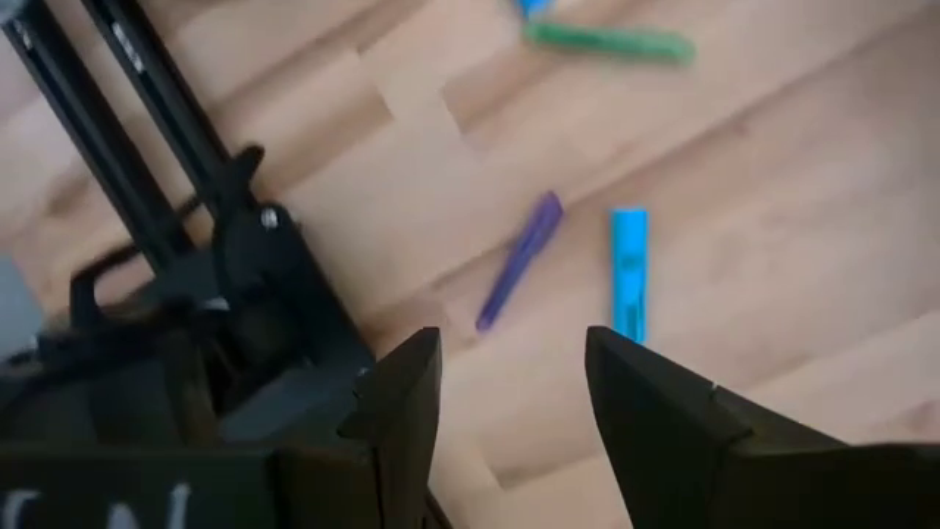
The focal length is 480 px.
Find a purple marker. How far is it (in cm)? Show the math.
Position in the image: (547, 218)
Opposite edges: (481, 330), (557, 198)
Size in pixels = √((557 - 481)² + (330 - 198)²) = 152 px
Physical size ≈ 8.7 cm
Distance from the camera = focal length × physical size / size in pixels = 480 × 8.7 / 152 = 27.5 cm
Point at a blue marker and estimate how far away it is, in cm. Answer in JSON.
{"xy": [627, 219], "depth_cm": 24.5}
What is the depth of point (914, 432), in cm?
25.3
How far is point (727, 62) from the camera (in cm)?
23.9
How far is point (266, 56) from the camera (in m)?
0.276
